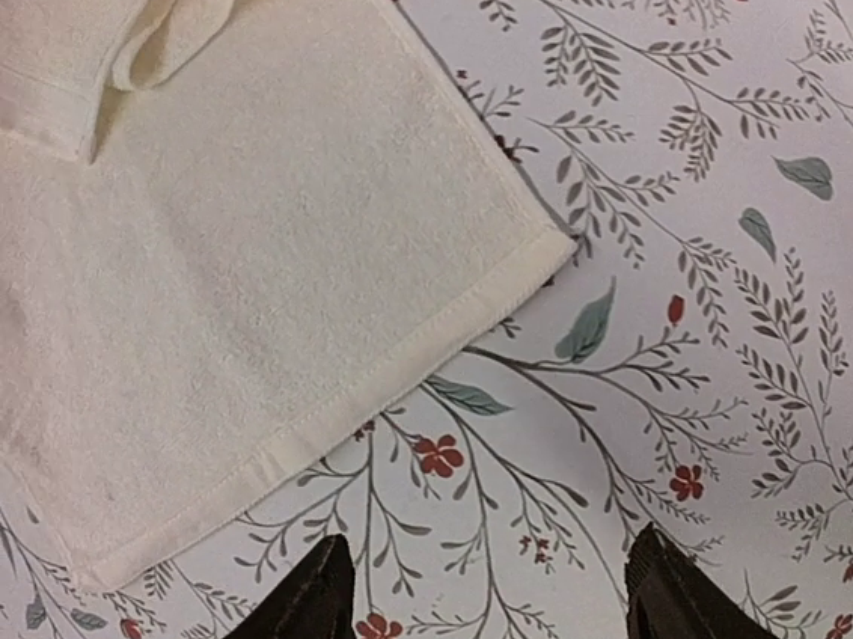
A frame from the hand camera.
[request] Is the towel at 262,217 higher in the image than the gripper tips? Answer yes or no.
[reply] Yes
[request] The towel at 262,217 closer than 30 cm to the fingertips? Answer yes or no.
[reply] Yes
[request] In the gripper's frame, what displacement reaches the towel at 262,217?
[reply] Left by 7.9 cm, then up by 4.1 cm, then forward by 10.2 cm
